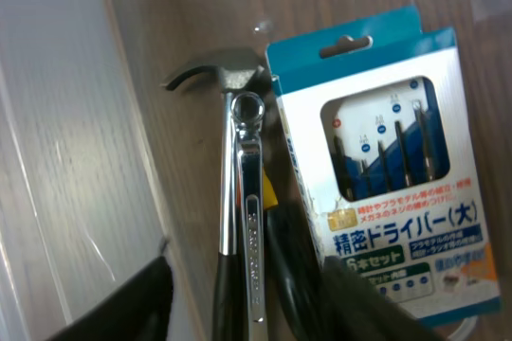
Where's the screwdriver seen at 396,124 relative to you, gripper frame, all three ways? Answer in centimetres. Answer: 6.7 to the right, 3.3 up and 6.1 forward
